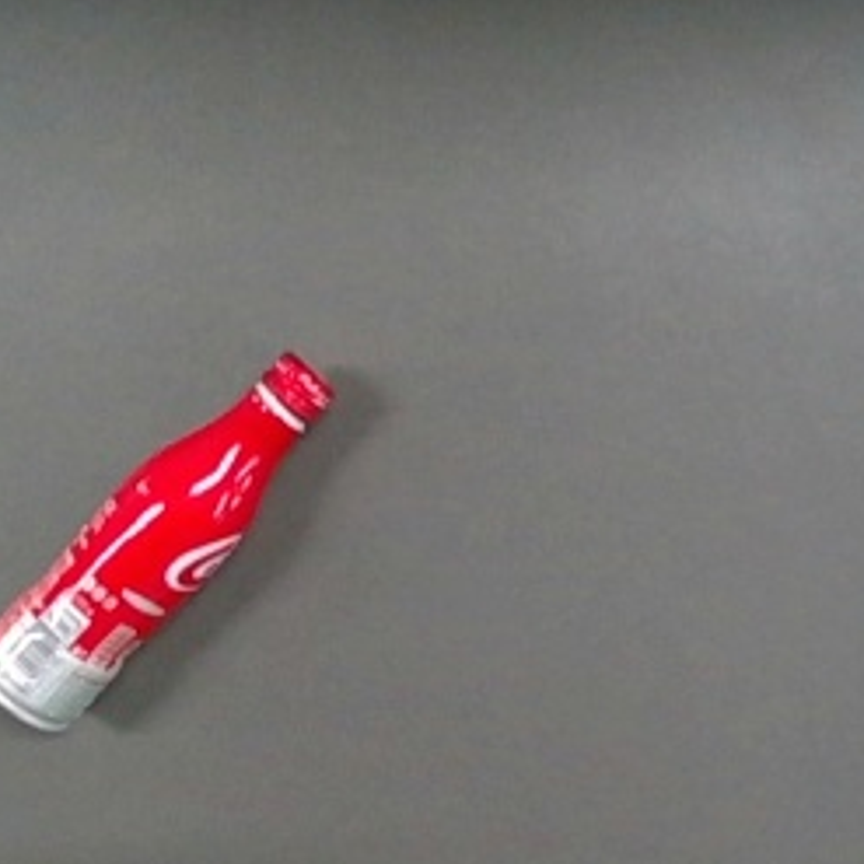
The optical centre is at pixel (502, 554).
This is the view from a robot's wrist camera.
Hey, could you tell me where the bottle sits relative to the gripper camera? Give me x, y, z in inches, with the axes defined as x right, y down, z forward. (-5.1, -0.4, 20.8)
